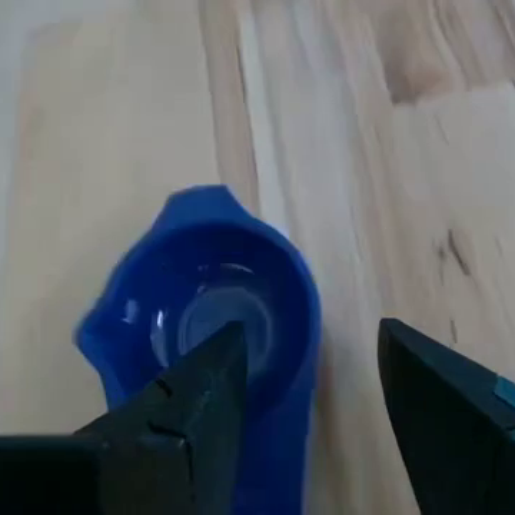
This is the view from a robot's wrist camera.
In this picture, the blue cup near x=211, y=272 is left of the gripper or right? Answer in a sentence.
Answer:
With respect to the fingers, the blue cup near x=211, y=272 is located on the left.
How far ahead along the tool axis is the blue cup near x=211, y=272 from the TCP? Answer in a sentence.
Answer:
The forward distance from the fingertips along the gripper's pointing direction to the blue cup near x=211, y=272 is 1 in.
